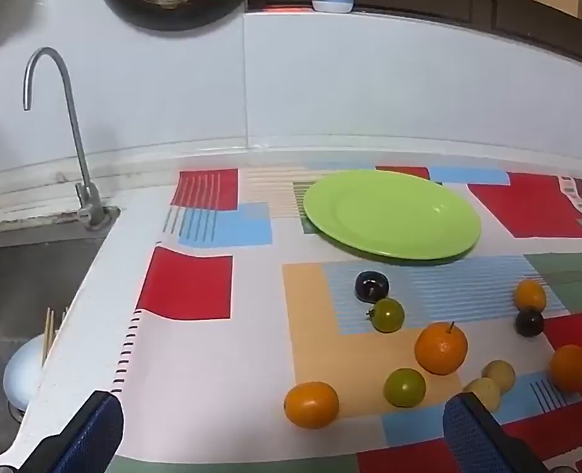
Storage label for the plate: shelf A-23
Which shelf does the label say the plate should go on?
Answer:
Shelf A-23.
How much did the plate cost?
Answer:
Can't tell from the photo.
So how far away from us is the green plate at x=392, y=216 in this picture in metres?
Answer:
0.468
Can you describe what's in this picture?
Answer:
A green plate and several small round fruits sit on a colorful patterned countertop beside a sink with a slim metal faucet, with dark gripper fingers at the lower edge.
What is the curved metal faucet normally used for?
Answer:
Dispensing water.
